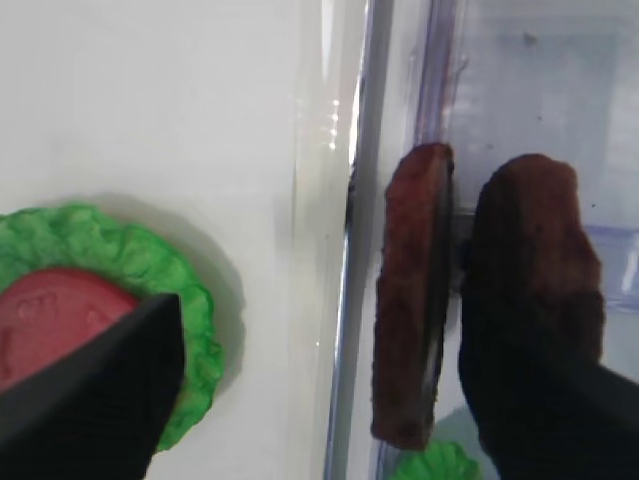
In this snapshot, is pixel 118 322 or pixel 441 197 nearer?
pixel 118 322

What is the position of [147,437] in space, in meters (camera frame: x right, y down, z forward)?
(-0.036, 0.043, 0.100)

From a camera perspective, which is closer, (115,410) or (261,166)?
(115,410)

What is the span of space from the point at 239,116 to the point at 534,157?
113 mm

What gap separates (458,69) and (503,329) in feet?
0.397

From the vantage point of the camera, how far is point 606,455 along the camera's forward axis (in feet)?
0.209

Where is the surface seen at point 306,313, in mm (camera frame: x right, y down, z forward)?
(-7, 39, 215)

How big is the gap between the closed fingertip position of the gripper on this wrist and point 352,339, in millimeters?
97

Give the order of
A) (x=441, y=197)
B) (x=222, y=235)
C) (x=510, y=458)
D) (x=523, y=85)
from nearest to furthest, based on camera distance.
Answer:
(x=510, y=458) < (x=441, y=197) < (x=523, y=85) < (x=222, y=235)

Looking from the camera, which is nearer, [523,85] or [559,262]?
[559,262]

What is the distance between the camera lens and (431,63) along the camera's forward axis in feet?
0.615

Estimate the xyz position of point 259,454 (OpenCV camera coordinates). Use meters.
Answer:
(-0.030, 0.110, 0.235)

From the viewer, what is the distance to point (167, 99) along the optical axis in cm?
19.9

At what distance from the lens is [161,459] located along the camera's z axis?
240 mm

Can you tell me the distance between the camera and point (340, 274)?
208mm

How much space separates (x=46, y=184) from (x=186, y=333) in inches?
3.56

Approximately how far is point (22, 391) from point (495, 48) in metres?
0.180

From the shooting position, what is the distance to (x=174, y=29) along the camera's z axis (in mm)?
193

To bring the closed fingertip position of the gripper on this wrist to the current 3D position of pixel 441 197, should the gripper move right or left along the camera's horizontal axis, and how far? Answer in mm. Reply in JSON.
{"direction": "right", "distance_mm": 33}

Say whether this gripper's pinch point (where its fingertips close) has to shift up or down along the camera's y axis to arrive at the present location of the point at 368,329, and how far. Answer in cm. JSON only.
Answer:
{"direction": "down", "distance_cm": 2.1}

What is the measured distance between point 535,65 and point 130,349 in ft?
0.555

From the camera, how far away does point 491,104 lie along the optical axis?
7.42 inches

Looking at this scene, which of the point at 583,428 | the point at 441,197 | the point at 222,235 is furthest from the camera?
the point at 222,235

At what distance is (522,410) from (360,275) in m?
0.122

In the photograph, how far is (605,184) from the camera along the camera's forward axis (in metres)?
0.190

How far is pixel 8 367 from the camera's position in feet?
0.659

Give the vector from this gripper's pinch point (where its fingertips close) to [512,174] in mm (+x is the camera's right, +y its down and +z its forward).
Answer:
(55, -39, 18)
